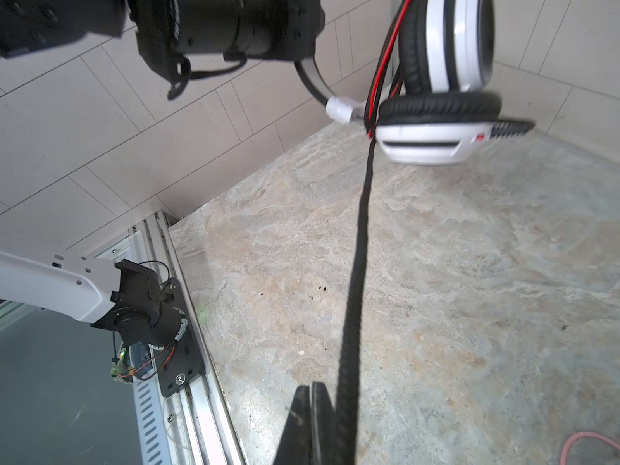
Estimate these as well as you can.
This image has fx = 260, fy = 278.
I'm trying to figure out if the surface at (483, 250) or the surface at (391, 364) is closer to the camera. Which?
The surface at (391, 364).
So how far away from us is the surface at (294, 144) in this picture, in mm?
746 mm.
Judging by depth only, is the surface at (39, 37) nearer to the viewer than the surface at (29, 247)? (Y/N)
Y.
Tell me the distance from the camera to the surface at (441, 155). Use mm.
240 mm.
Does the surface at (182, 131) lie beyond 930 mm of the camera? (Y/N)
N.
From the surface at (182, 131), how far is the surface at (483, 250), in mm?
623 mm.
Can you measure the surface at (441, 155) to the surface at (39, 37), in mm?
282 mm.
